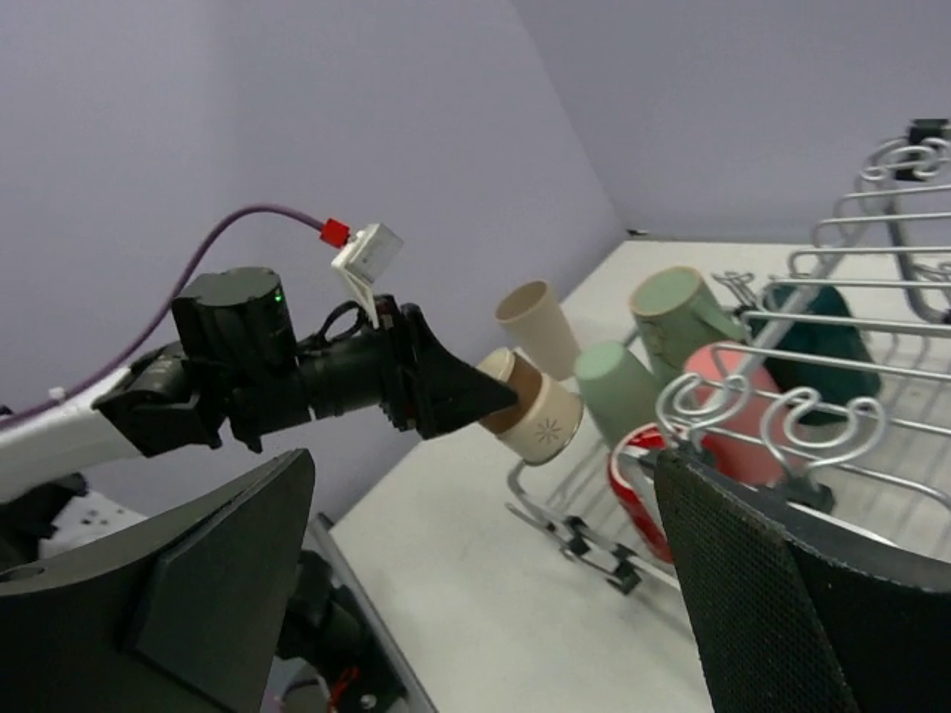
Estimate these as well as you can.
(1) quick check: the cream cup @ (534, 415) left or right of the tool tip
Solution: My answer: right.
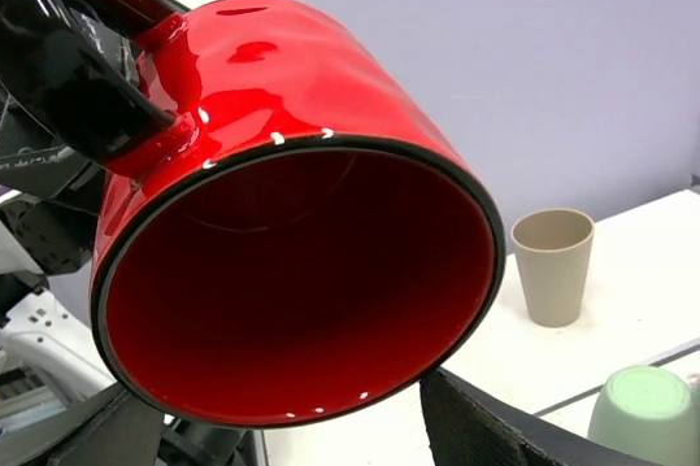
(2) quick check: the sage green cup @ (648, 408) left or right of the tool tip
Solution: My answer: right.
